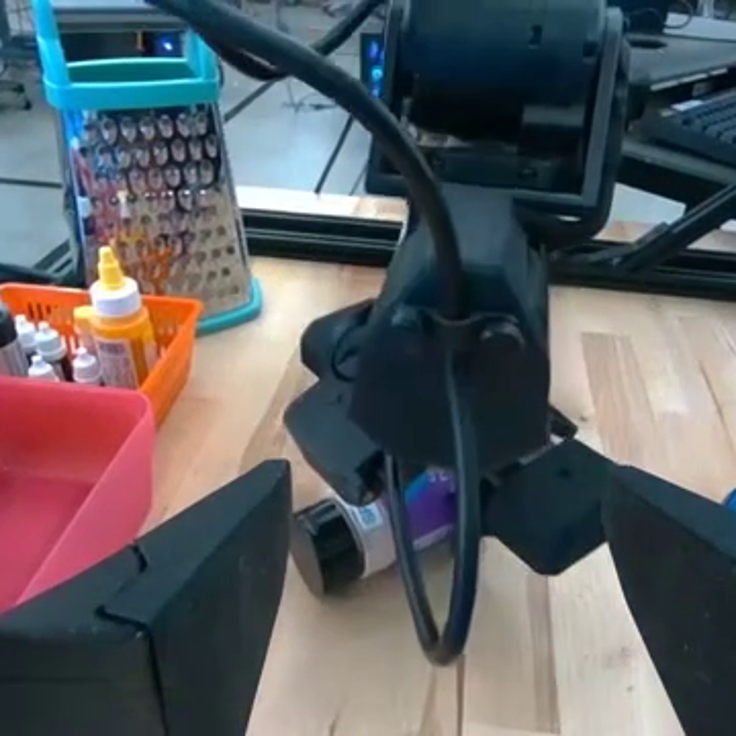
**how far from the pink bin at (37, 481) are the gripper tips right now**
36.9 cm away.

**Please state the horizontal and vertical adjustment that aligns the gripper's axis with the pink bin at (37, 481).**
It's 22.5 cm left and 14.2 cm down.

